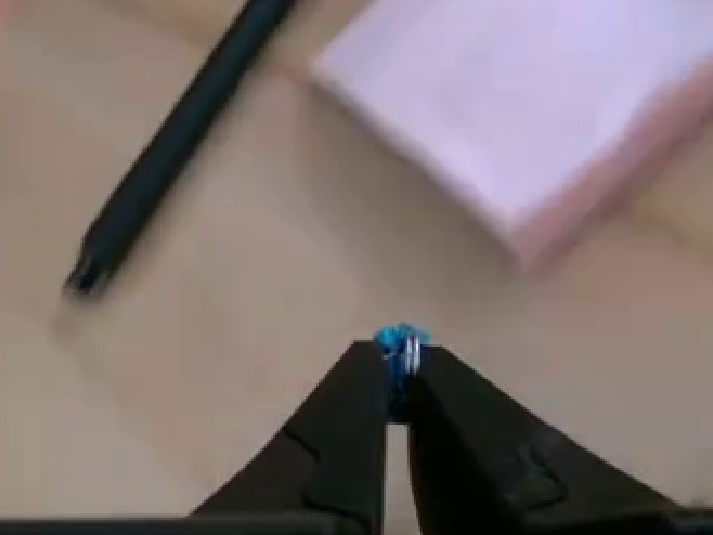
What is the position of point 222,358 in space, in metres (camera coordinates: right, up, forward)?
(-0.028, -0.019, 0.148)

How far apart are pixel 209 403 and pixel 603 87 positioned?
0.319 feet

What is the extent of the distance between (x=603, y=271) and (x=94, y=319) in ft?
0.369

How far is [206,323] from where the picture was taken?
15.3 centimetres

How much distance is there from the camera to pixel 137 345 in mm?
157

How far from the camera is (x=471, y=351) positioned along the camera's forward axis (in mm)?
131

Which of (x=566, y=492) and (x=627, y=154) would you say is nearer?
(x=566, y=492)

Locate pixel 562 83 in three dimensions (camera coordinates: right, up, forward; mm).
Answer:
(38, 34, 131)

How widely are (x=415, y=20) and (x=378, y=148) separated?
2.9cm

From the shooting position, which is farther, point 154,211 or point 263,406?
point 154,211

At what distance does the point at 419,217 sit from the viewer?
14.6 centimetres

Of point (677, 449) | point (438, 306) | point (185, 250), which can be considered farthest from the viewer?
point (185, 250)

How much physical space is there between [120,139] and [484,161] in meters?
0.105

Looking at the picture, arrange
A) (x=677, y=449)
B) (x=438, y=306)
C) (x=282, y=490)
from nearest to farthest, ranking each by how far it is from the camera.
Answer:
(x=282, y=490), (x=677, y=449), (x=438, y=306)

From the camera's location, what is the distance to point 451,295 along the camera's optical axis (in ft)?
0.448

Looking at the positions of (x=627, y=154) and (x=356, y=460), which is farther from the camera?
(x=627, y=154)

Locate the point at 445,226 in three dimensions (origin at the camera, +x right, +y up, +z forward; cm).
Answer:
(1.8, 0.8, 14.3)

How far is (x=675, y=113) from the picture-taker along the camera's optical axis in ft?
0.419

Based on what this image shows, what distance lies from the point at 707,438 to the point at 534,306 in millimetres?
35

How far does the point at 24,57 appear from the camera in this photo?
21.6cm

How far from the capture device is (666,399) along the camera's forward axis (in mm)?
117

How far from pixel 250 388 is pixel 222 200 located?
47mm

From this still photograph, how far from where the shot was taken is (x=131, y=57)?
0.650 feet
